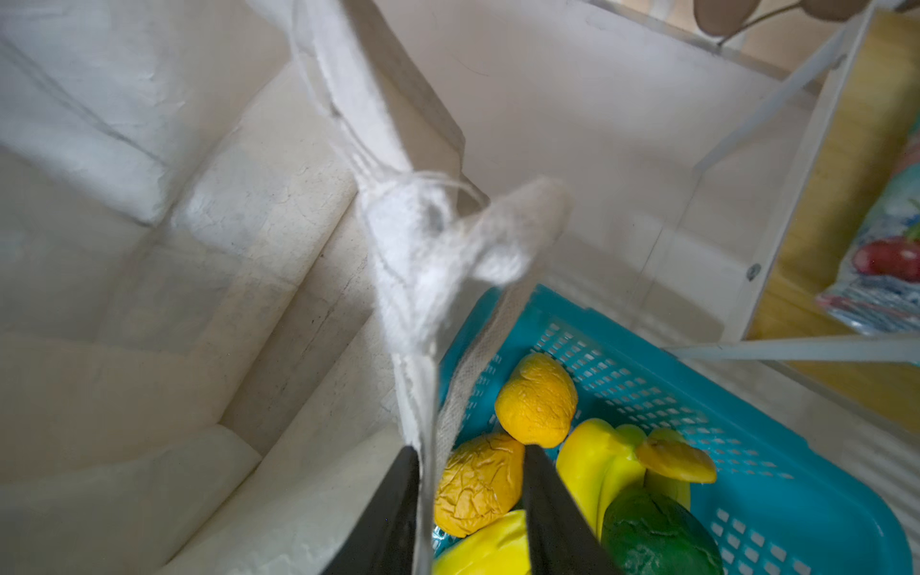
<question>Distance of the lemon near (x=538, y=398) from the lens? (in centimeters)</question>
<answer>24.1 cm</answer>
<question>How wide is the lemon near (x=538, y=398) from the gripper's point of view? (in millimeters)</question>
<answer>55 mm</answer>
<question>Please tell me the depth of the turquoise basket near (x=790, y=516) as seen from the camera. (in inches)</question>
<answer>8.1 in</answer>
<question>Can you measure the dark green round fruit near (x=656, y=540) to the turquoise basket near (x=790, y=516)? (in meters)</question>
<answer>0.098 m</answer>
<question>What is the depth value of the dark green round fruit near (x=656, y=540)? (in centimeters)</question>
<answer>19.0 cm</answer>
